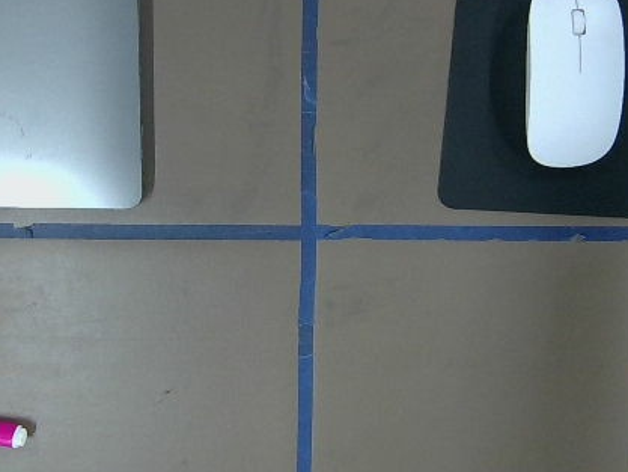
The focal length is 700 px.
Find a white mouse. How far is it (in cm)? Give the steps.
Location: (577, 44)
Endpoints: (526, 73), (624, 73)
Size in pixels = 624 − 526 = 98 px
Physical size ≈ 5.9 cm
Distance = focal length × physical size / size in pixels = 700 × 5.9 / 98 = 42.1 cm
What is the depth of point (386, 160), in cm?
44.8
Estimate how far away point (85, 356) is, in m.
0.467
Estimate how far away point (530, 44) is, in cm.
41.5
